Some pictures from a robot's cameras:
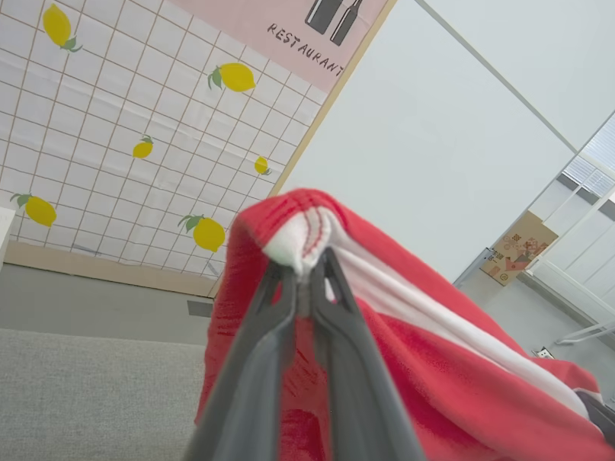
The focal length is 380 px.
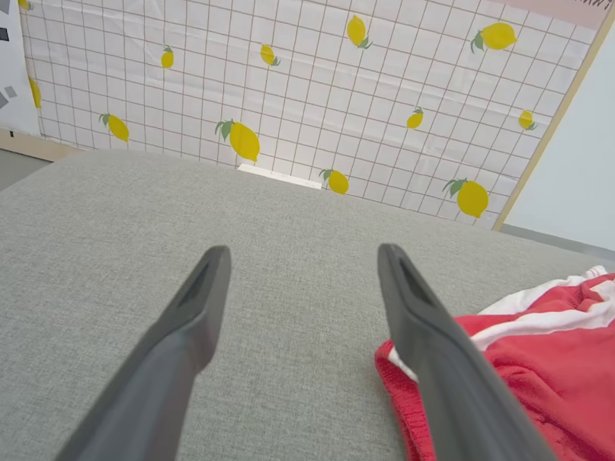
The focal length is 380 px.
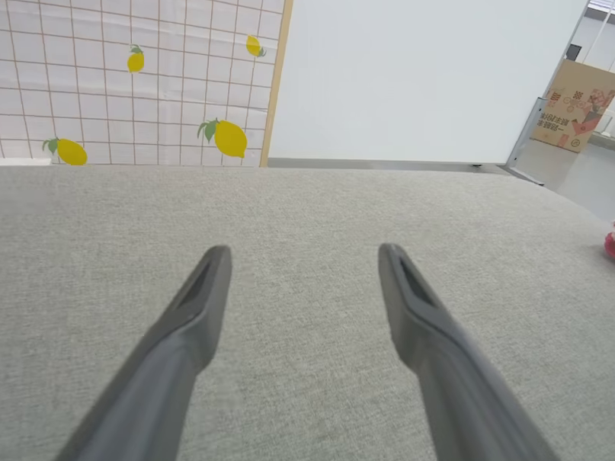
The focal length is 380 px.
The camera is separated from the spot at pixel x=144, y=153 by 0.81 metres.
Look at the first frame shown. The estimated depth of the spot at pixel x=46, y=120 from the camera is 0.60 metres.
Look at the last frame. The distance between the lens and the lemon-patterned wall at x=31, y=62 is 0.64 metres.
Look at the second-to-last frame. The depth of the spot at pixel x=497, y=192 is 0.92 metres.
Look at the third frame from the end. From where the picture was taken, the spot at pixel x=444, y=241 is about 1.51 metres away.
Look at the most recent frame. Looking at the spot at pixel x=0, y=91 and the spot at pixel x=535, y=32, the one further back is the spot at pixel x=535, y=32.
